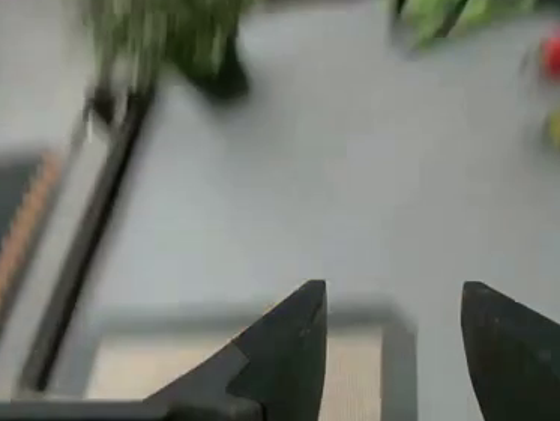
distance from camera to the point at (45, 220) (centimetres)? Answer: 183.6
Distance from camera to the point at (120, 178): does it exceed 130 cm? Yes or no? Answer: no
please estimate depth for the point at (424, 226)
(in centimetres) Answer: 38.3
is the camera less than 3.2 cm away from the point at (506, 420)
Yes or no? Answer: no
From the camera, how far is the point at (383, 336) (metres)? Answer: 0.350
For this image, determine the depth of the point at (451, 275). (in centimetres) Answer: 35.3
